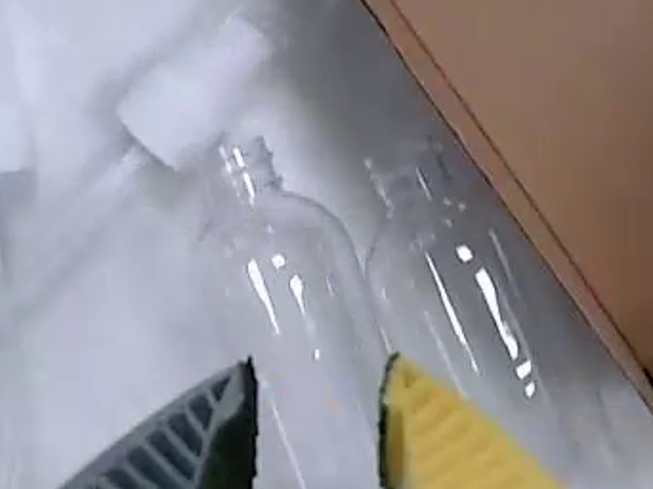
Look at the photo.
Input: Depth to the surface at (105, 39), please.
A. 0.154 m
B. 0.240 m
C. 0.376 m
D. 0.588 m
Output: B. 0.240 m
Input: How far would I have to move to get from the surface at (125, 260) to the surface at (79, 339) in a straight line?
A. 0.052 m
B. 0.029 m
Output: B. 0.029 m
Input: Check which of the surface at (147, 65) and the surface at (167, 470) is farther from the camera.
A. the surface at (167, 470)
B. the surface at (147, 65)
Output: B. the surface at (147, 65)
